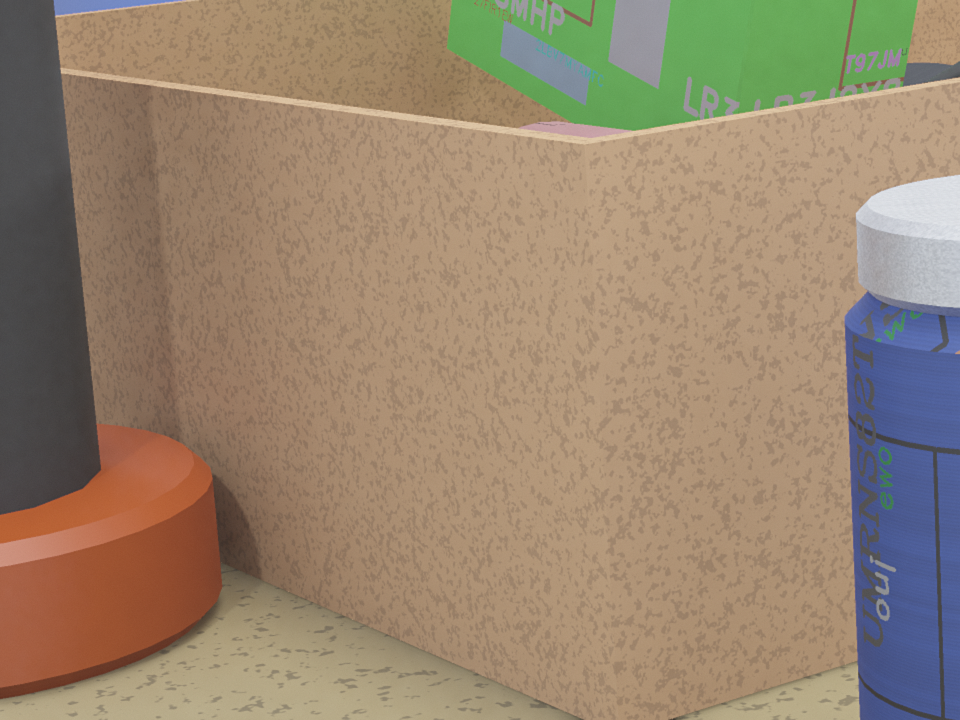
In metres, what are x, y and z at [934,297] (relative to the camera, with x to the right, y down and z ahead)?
(0.074, -0.010, 0.437)

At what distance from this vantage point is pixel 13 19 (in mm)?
597

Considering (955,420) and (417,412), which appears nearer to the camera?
(955,420)

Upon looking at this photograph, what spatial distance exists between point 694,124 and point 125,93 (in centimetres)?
19.7

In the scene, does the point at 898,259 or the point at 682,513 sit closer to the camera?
the point at 898,259

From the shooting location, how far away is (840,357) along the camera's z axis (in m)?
0.562

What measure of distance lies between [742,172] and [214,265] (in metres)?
0.165

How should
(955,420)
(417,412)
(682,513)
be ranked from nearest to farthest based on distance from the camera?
(955,420)
(682,513)
(417,412)

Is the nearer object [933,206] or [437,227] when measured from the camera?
[933,206]

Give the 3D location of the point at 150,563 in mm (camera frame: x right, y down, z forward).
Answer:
(-74, 46, 607)

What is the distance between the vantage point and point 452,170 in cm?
55.8

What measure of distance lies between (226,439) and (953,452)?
268 mm

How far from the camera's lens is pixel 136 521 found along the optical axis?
60.5cm

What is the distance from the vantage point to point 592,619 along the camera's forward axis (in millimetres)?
544

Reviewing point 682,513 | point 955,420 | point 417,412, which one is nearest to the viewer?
point 955,420

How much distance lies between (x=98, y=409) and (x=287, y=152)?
140 mm

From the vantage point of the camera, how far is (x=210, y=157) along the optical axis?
0.647m

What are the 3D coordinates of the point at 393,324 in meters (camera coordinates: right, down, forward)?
(-0.019, -0.008, 0.589)

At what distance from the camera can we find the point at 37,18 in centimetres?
60.5

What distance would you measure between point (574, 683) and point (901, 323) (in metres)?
0.141

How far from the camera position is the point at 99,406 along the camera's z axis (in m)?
0.726

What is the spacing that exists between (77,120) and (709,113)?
0.694ft

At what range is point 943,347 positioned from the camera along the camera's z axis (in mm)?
435
